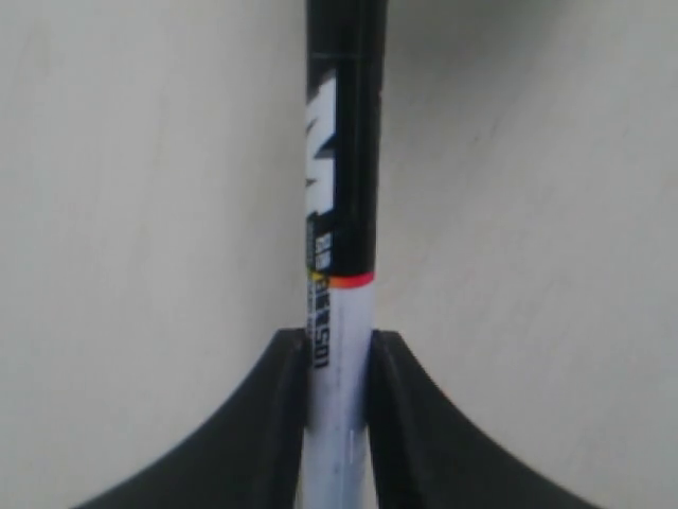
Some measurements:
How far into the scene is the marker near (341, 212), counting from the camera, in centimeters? 9.4
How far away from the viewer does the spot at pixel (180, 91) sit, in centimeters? 14.8
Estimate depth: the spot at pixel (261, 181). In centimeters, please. 14.8
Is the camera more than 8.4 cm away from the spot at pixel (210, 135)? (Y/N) Y
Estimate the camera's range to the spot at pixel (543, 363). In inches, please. 5.4
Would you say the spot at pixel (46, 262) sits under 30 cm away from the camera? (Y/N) Y
